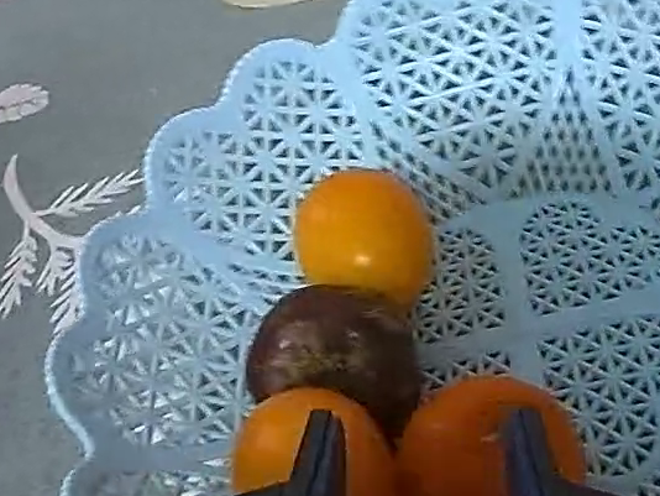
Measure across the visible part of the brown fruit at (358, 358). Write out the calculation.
True span ~ 4.0 cm
Endpoints: (258, 330), (420, 376)
Apparent span = sqrt((420 - 258)**2 + (376 - 330)**2) = 168 px
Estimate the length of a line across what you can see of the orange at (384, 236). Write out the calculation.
True span ~ 3.9 cm
Endpoints: (296, 214), (435, 249)
Apparent span = sqrt((435 - 296)**2 + (249 - 214)**2) = 143 px
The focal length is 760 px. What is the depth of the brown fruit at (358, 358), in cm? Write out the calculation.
Distance from the camera = focal length * true span / apparent span = 760 * 4.0 / 168 = 18.1 cm
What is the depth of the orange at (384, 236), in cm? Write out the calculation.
Distance from the camera = focal length * true span / apparent span = 760 * 3.9 / 143 = 20.7 cm
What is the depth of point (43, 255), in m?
0.28
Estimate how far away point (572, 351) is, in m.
0.19
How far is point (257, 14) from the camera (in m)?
0.39
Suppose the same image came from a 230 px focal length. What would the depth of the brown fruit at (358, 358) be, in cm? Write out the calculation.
Distance from the camera = focal length * true span / apparent span = 230 * 4.0 / 168 = 5.5 cm
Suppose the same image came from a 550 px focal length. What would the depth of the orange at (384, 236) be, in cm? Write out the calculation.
Distance from the camera = focal length * true span / apparent span = 550 * 3.9 / 143 = 15.0 cm
